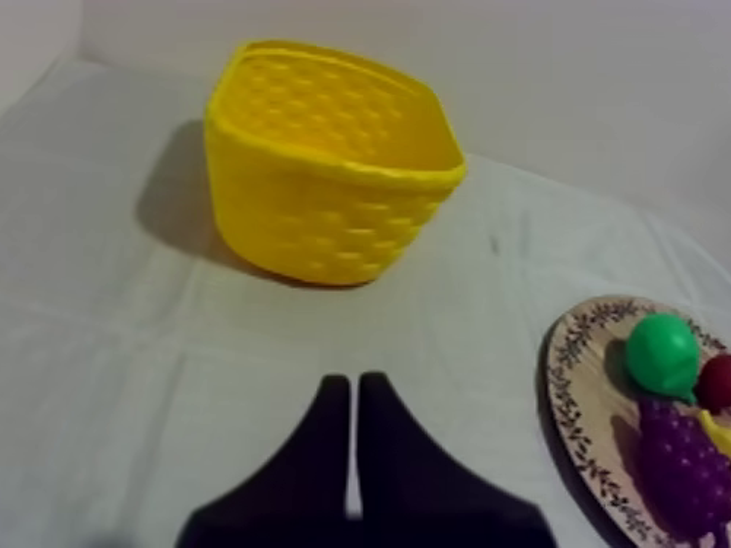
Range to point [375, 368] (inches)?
15.1 in
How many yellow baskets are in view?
One
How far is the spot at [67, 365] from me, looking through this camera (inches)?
12.1 in
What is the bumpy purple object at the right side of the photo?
A toy bunch of grapes
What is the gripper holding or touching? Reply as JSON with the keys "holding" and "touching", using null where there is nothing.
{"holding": null, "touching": null}
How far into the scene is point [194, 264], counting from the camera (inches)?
16.1 in
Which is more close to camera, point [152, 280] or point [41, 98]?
Point [152, 280]
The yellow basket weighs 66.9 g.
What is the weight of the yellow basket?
The yellow basket weighs 66.9 g.
